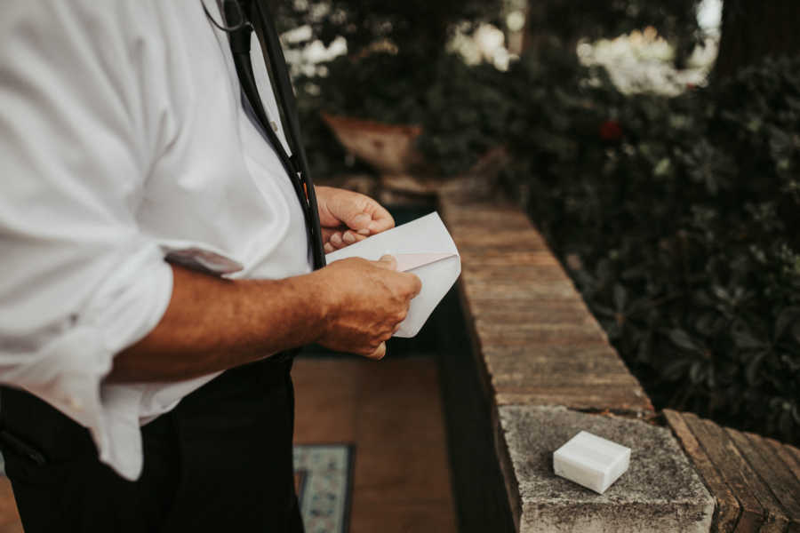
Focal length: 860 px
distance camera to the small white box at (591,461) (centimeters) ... 86.7
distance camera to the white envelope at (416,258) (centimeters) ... 78.6
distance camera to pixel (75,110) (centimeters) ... 57.0
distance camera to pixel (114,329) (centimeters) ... 58.8
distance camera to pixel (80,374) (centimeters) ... 58.1
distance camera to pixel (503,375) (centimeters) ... 114.0
